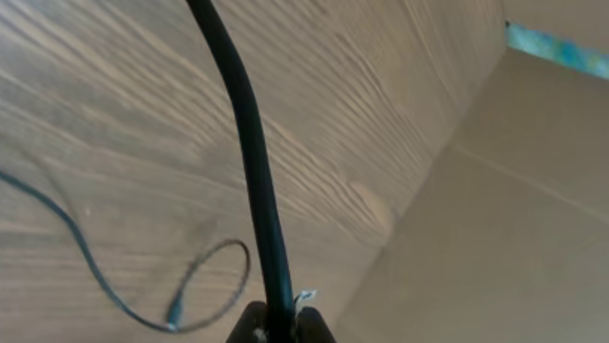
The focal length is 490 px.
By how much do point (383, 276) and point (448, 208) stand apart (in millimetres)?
166

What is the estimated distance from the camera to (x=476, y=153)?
2.862 ft

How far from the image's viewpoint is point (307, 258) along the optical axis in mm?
690

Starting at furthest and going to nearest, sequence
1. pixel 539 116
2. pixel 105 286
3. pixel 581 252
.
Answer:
pixel 539 116, pixel 581 252, pixel 105 286

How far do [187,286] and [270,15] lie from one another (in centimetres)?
29.0

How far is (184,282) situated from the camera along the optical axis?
509 millimetres

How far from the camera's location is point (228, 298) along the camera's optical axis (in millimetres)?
587

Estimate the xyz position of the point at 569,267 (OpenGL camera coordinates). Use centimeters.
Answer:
(40.6, -14.7, -75.9)

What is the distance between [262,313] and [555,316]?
0.790 m

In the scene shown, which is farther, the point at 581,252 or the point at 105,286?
the point at 581,252

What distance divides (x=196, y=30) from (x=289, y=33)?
0.107 metres

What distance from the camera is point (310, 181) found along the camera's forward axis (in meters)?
0.601

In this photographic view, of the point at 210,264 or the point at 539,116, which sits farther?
the point at 539,116

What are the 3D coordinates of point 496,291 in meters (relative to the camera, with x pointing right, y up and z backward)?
(0.308, -0.192, -0.796)

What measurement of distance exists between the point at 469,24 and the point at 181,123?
51.4cm

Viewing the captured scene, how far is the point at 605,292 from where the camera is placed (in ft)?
2.389

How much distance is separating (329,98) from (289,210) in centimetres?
14.6

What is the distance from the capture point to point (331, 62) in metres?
0.518

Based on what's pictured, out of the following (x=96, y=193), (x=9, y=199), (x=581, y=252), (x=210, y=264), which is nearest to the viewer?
(x=9, y=199)

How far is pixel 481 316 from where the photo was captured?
0.795m

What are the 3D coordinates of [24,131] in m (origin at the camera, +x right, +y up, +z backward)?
(-0.181, 0.026, -0.308)

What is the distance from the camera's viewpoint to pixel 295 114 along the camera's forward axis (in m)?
0.513

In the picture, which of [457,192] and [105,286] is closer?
[105,286]
